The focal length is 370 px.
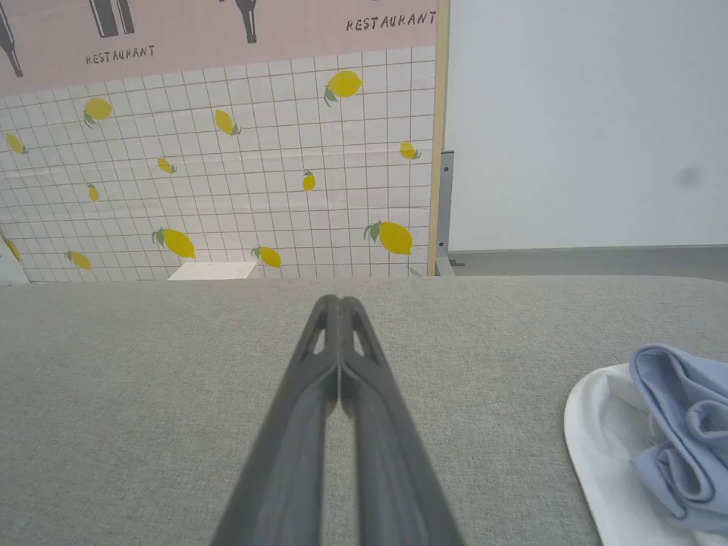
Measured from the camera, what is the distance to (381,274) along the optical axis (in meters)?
0.899

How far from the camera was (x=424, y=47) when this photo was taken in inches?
26.60

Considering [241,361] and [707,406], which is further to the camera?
[241,361]

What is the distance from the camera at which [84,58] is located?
69.7 cm

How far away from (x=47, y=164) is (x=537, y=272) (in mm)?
1274

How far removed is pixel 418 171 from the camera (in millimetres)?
780

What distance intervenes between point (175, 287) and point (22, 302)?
0.193m

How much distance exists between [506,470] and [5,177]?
122.0cm

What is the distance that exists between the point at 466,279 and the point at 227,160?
1.993 ft

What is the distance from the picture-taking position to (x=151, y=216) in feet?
2.845

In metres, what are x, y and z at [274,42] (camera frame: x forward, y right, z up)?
(0.680, -0.167, 0.434)

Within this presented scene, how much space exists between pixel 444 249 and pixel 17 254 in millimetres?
1202

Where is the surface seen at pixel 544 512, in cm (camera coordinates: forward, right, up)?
(20.7, 9.7, -12.8)

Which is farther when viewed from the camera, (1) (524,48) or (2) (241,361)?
(1) (524,48)

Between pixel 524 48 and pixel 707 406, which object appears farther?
pixel 524 48

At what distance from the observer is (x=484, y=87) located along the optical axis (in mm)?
845

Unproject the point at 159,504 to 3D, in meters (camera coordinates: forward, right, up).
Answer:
(0.197, -0.115, -0.131)

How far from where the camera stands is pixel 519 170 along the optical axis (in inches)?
36.51

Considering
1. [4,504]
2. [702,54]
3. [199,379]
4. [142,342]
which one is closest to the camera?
[4,504]

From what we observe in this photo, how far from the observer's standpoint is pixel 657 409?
21.2 cm

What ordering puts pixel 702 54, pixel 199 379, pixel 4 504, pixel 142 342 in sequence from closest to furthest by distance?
pixel 4 504 < pixel 199 379 < pixel 142 342 < pixel 702 54

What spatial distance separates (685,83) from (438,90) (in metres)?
0.556

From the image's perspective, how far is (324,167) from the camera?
78.8cm
